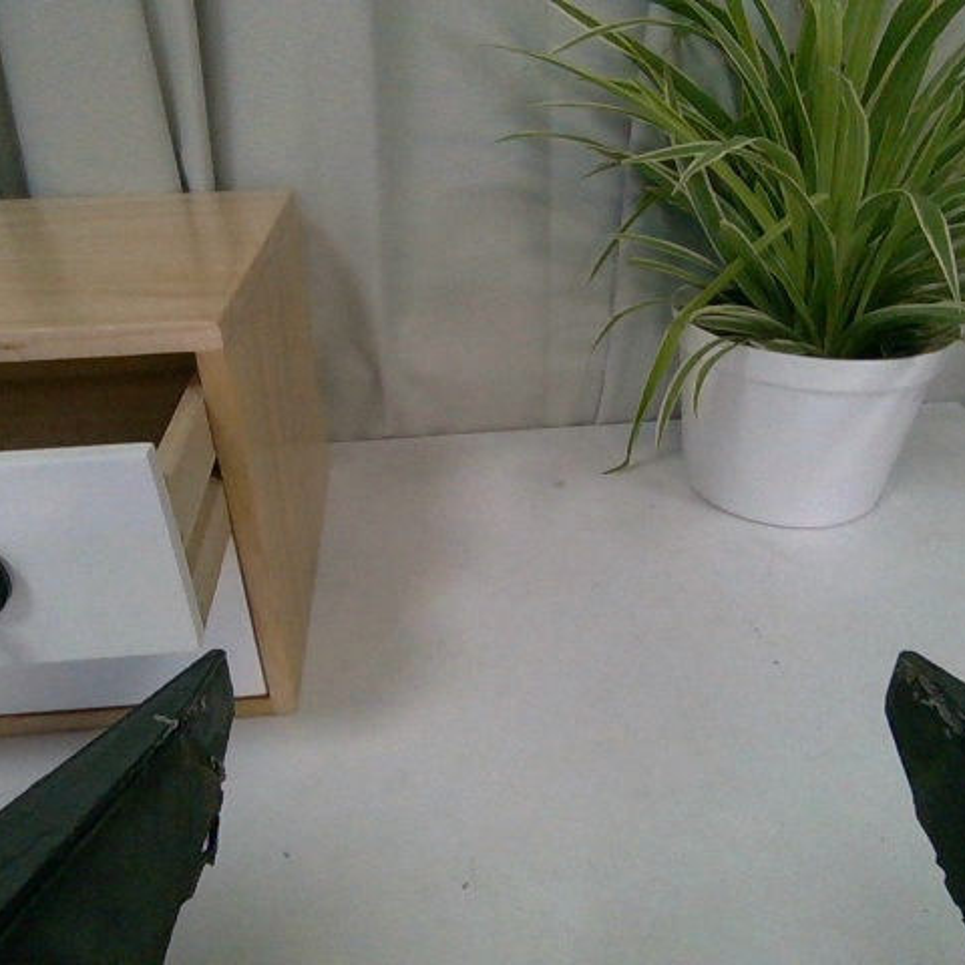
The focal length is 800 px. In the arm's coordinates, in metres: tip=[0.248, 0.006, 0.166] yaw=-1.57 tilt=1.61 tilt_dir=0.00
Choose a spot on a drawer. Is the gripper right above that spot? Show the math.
Drawer: pixel (109, 531)
Spot straight below the gripper: below the picture
Gap right in the picture ~ -0.124 m
Gap up in the picture ~ 0.134 m
Picture right, in the arm's axes = (cos(yaw), sin(yaw)) = (cos(-1.57), sin(-1.57)) = (0.001, -1.000)
Picture up, in the arm's axes = (-sin(yaw), cos(yaw)) = (1.000, 0.001)
Move = gap right * picture right + gap up * picture up = -0.124 * (0.001, -1.000) + 0.134 * (1.000, 0.001) = (0.134, 0.124) m
New position = tip + move = (0.248, 0.006) + (0.134, 0.124) = (0.382, 0.130) m
Distance to move = sqrt(0.134**2 + 0.124**2) = 0.183 m
Lined up (within 0.02 m)? 0.183 >= 0.02, so no
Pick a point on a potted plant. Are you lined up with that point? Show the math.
Potted plant: pixel (887, 171)
Spot straight below the gripper: below the picture
Gap right in the picture ~ 0.217 m
Gap up in the picture ~ 0.391 m
Picture right, in the arm's axes = (cos(yaw), sin(yaw)) = (cos(-1.57), sin(-1.57)) = (0.001, -1.000)
Picture up, in the arm's axes = (-sin(yaw), cos(yaw)) = (1.000, 0.001)
Move = gap right * picture right + gap up * picture up = 0.217 * (0.001, -1.000) + 0.391 * (1.000, 0.001) = (0.391, -0.217) m
New position = tip + move = (0.248, 0.006) + (0.391, -0.217) = (0.639, -0.211) m
Distance to move = sqrt(0.391**2 + (-0.217)**2) = 0.447 m
Lined up (within 0.02 m)? 0.447 >= 0.02, so no
